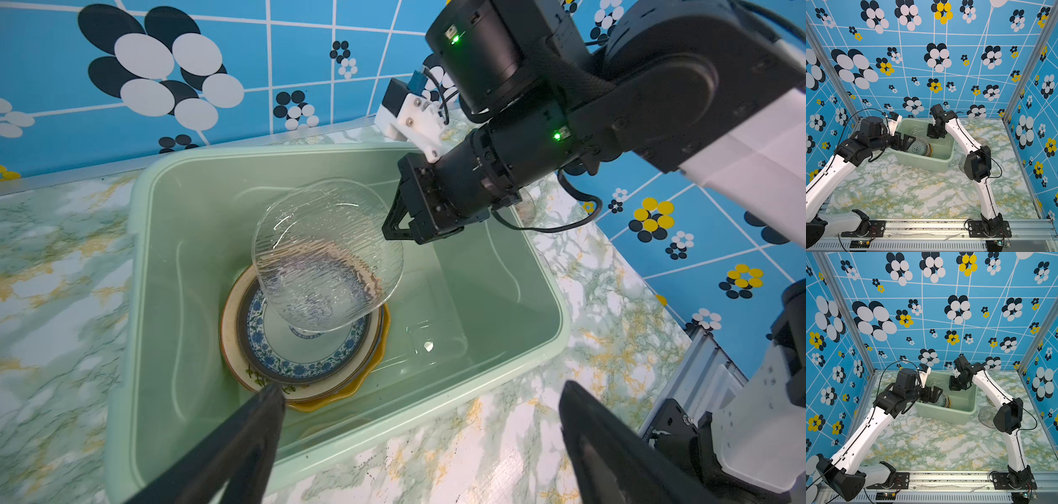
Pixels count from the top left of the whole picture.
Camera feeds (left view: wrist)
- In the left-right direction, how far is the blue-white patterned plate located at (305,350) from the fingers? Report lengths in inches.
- 5.4 in left
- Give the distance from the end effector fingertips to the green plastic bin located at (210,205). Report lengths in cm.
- 29.3 cm
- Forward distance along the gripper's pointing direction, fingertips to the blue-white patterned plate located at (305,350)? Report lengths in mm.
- 188 mm
